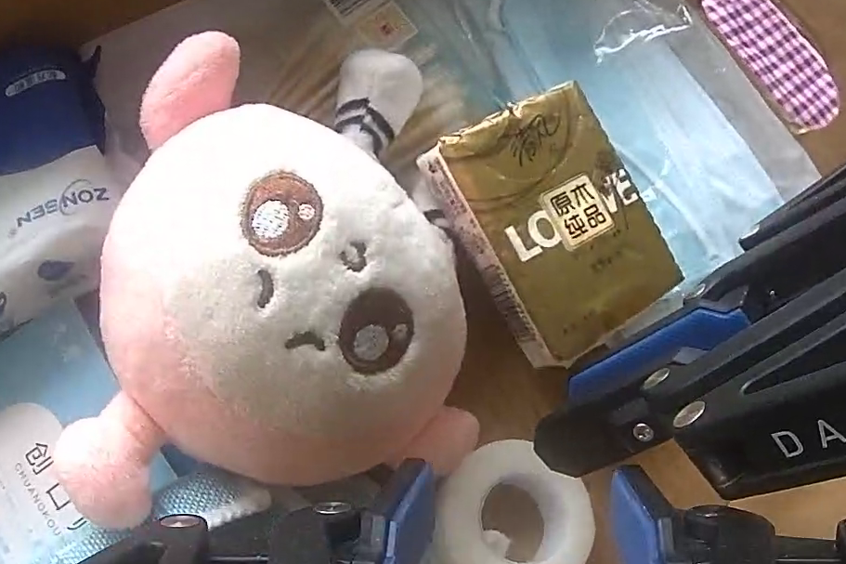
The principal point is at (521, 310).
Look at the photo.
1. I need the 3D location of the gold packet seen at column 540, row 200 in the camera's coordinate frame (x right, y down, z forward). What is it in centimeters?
0.5, -3.2, 19.4
